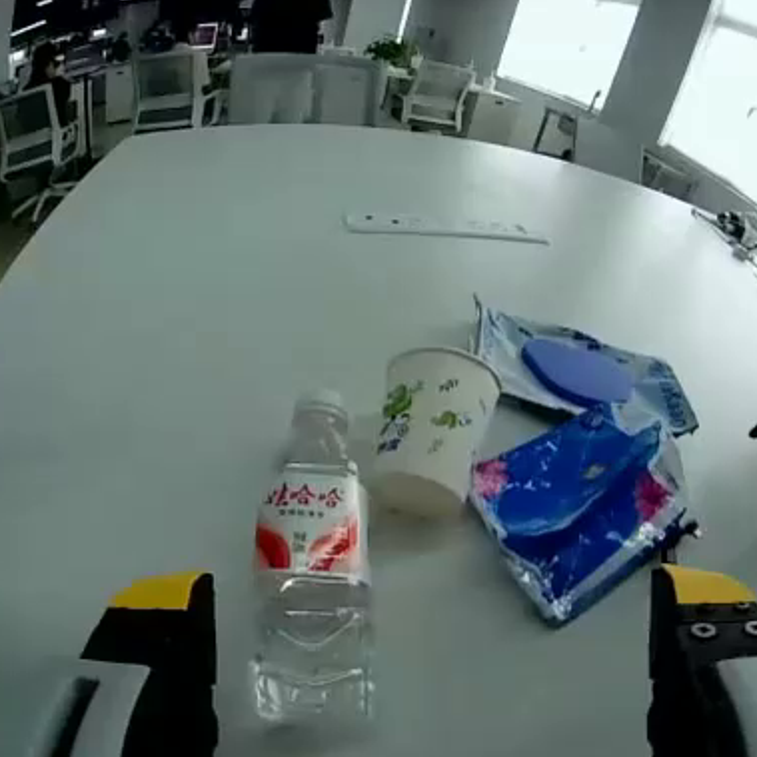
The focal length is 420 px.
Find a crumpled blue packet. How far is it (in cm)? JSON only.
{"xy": [580, 496], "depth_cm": 22.9}
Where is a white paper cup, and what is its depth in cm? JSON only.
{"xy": [432, 432], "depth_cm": 21.2}
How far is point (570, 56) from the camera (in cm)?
264.8
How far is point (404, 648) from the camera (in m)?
0.186
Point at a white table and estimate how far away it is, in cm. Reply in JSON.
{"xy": [180, 316], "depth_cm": 30.8}
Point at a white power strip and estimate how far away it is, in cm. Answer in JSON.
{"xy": [444, 226], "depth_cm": 52.6}
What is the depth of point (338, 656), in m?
0.146
